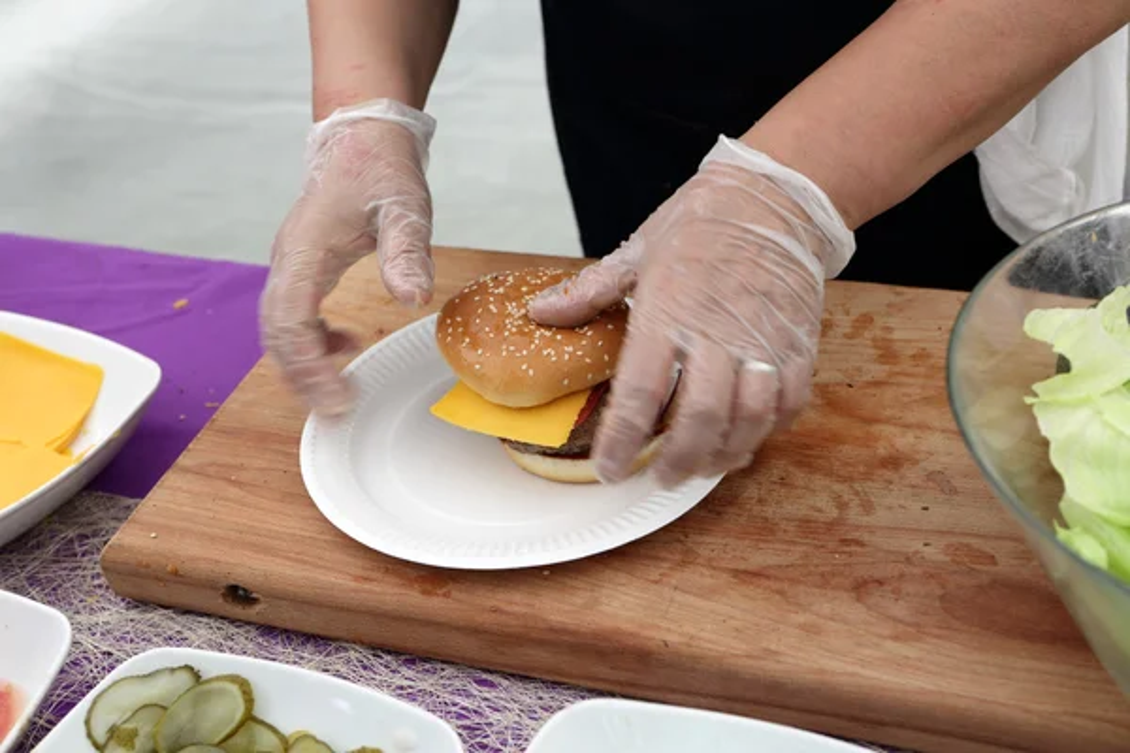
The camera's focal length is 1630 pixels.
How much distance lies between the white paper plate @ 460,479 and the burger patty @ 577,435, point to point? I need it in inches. The distance is about 2.8 inches.
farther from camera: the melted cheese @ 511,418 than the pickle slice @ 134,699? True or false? true
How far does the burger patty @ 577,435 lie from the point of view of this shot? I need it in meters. That's 0.876 meters.
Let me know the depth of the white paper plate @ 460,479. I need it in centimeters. Approximately 89.5 centimeters.
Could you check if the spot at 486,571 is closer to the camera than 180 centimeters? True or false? true
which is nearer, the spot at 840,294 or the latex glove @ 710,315 The latex glove @ 710,315 is the nearer one.
